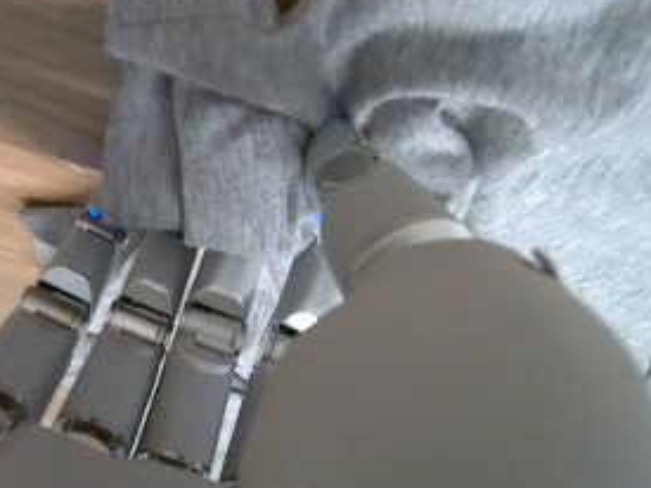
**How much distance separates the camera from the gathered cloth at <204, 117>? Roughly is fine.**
About 0.12 meters.

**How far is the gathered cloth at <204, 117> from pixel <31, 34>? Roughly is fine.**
About 0.05 meters.

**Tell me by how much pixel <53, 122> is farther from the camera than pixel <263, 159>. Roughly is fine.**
About 0.03 meters.

